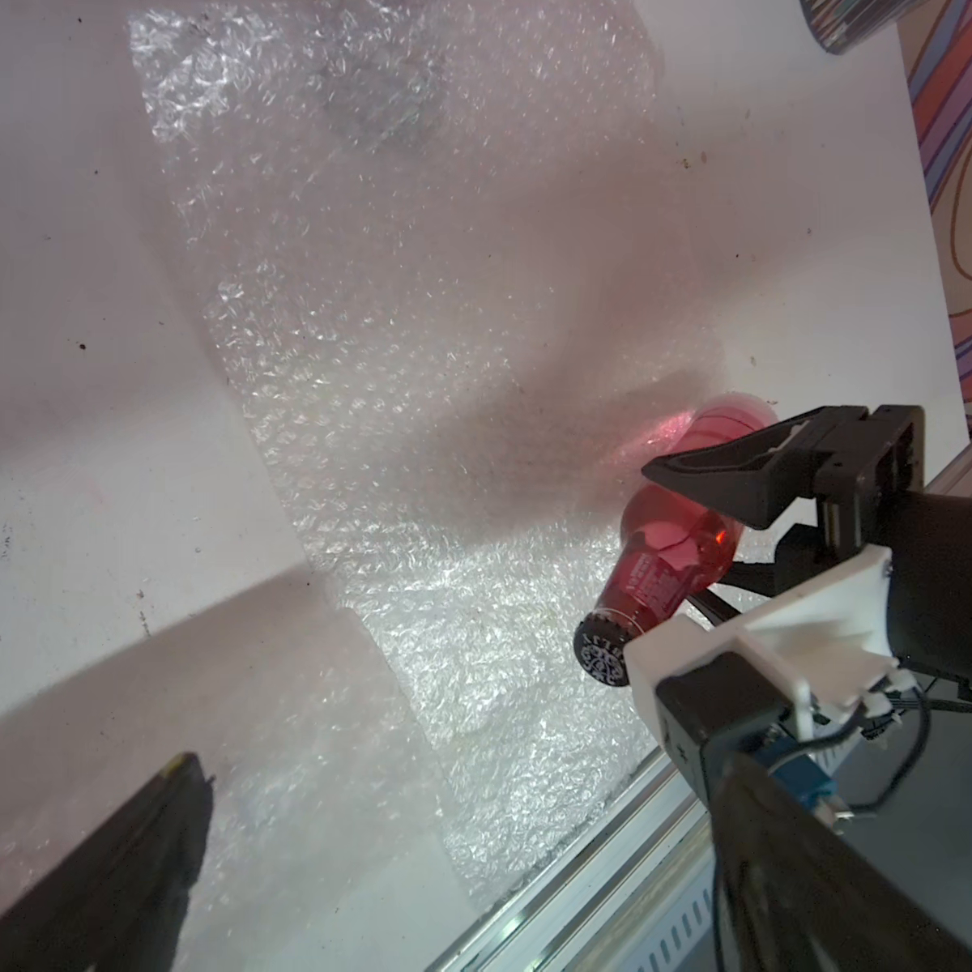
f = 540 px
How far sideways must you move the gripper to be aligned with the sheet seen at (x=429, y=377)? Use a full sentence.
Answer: Seen from the wrist camera, the sheet seen at (x=429, y=377) is offset from the fingertips by 1.1 centimeters to the left.
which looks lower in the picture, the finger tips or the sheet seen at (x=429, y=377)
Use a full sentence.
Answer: The finger tips are lower in the picture.
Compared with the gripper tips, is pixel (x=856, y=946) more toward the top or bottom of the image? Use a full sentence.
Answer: Pixel (x=856, y=946) is nearer the bottom of the image than the gripper tips.
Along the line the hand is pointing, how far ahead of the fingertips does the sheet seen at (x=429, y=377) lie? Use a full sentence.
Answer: Along where the gripper points, the separation between its tips and the sheet seen at (x=429, y=377) is 20.3 centimeters.
